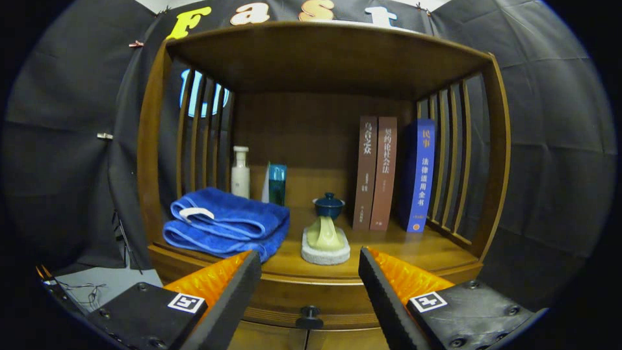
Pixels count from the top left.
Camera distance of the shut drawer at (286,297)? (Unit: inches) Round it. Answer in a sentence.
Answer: The camera is separated from the shut drawer at (286,297) by 10 inches.
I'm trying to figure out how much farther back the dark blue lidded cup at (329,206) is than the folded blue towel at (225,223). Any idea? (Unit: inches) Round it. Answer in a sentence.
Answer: Taking the folded blue towel at (225,223) as the reference, the dark blue lidded cup at (329,206) is farther away by 7 inches.
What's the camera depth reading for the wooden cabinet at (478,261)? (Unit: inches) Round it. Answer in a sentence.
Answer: In camera coordinates, the wooden cabinet at (478,261) has a depth of 9 inches.
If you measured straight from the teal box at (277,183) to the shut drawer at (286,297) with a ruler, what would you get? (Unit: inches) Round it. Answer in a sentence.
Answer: The direct distance between the teal box at (277,183) and the shut drawer at (286,297) works out to 11 inches.
